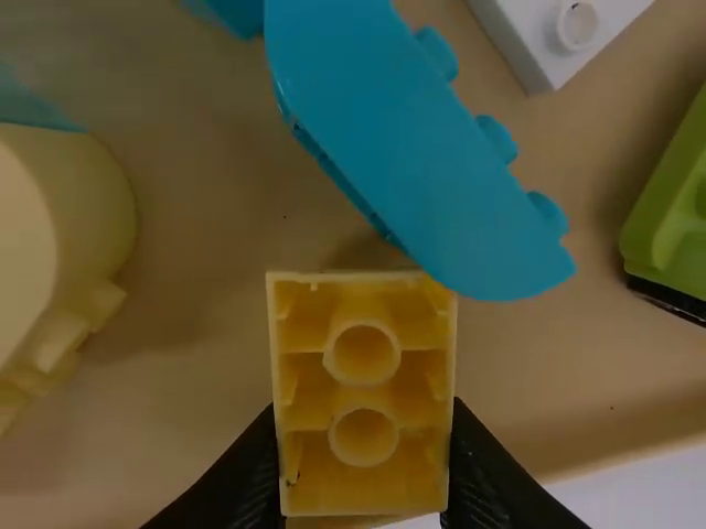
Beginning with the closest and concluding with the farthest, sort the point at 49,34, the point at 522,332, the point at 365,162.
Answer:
the point at 365,162, the point at 49,34, the point at 522,332

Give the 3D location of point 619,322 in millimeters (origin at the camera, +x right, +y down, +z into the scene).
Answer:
(66, 14, 110)

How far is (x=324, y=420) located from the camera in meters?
0.078

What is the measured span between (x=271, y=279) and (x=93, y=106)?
0.048 metres

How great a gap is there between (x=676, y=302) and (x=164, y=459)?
0.119 m

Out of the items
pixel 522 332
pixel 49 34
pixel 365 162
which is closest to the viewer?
pixel 365 162

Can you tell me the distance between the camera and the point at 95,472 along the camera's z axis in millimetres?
96

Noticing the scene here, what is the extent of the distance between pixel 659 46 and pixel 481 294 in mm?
81

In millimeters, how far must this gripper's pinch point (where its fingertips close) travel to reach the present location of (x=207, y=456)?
38

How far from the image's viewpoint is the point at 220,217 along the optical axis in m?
0.089

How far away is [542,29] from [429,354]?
0.066 meters

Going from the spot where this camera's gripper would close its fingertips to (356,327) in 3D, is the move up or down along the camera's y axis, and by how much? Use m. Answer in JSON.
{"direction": "up", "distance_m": 0.024}

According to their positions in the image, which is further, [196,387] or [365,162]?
[196,387]

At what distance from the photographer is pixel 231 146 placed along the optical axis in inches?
3.39

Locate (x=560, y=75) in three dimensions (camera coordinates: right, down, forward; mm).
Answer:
(40, -39, 85)

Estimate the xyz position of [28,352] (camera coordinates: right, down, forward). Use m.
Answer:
(-0.048, 0.012, 0.061)

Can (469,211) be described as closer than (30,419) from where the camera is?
Yes

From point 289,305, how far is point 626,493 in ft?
0.395

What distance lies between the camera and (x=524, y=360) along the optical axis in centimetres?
10.8

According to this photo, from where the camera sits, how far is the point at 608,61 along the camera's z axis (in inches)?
3.77

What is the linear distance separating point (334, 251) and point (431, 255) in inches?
1.48

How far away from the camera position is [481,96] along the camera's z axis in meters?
0.093

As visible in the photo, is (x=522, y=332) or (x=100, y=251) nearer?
(x=100, y=251)

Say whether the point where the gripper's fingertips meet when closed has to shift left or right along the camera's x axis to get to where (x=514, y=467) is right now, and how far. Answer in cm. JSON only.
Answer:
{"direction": "right", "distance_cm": 2.2}

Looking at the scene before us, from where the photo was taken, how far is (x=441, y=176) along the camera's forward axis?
2.28 inches

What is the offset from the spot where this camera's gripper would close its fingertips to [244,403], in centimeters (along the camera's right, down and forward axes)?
(-2.8, -0.3, 0.4)

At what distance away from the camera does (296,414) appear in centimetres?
7.7
